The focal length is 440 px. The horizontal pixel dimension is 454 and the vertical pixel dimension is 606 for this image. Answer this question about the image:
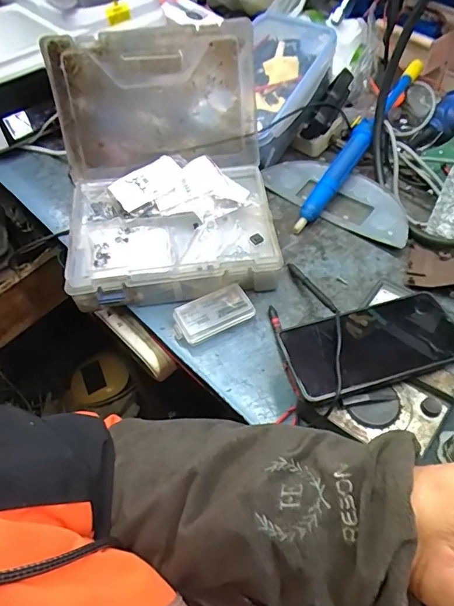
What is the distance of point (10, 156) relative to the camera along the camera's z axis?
630 millimetres

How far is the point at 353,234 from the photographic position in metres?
0.568

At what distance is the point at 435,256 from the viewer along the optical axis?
1.715 feet

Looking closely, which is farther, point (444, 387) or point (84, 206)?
point (84, 206)

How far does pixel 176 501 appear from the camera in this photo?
286 millimetres

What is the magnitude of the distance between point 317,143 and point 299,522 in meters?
0.545

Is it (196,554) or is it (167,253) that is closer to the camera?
(196,554)

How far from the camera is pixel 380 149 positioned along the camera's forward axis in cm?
59.8

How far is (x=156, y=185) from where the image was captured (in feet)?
1.674

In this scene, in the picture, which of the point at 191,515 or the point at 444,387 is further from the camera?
the point at 444,387

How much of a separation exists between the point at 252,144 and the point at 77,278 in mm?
277

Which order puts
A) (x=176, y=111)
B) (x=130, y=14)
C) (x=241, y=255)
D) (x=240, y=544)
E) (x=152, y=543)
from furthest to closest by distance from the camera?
(x=130, y=14) → (x=176, y=111) → (x=241, y=255) → (x=152, y=543) → (x=240, y=544)

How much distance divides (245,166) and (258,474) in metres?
0.408

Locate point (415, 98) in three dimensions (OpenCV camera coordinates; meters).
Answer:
(0.300, -0.324, 0.704)

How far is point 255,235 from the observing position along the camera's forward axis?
1.629ft

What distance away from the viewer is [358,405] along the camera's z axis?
37.6 centimetres

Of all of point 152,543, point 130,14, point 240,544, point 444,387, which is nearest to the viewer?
point 240,544

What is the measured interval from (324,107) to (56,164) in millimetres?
388

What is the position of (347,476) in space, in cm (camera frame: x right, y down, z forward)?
(6.6, 9.6, 24.5)

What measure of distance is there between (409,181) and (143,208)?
0.371 meters

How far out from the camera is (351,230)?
574 mm

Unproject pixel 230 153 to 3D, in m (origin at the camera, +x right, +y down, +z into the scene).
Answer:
(0.004, -0.191, 0.567)

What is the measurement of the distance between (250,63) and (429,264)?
12.27 inches
